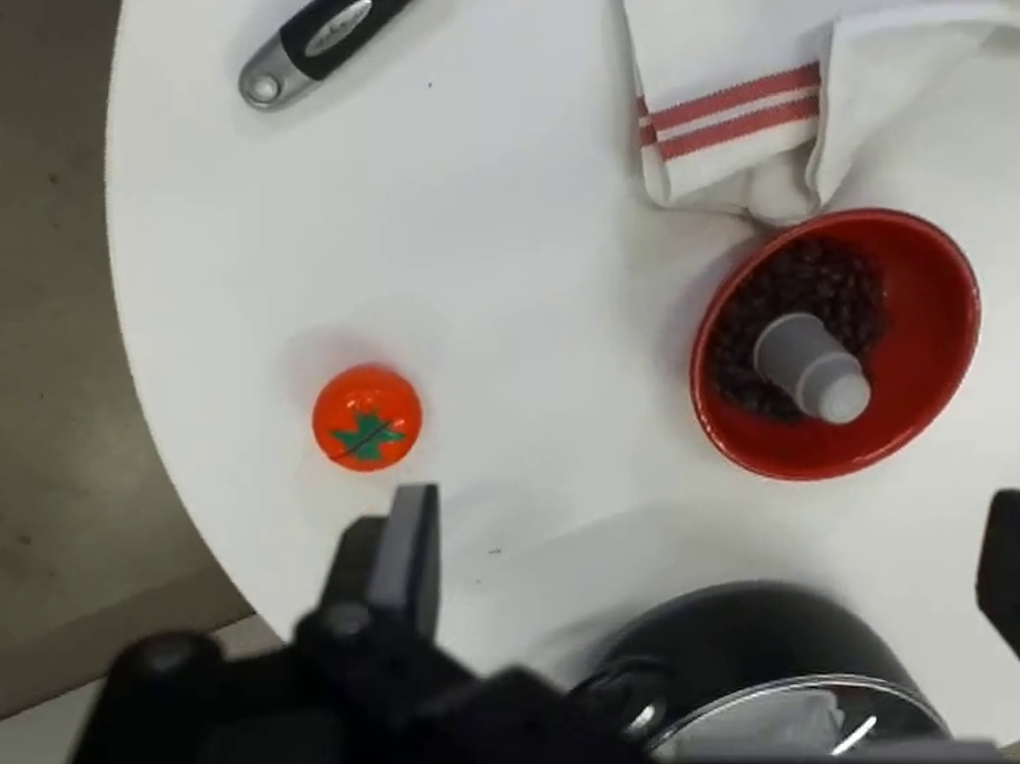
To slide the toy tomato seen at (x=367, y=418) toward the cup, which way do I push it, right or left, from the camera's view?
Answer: right
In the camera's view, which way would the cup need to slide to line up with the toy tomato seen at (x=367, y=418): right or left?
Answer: left
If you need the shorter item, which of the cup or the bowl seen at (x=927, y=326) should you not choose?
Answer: the bowl
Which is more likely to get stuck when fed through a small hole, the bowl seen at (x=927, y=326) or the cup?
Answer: the bowl
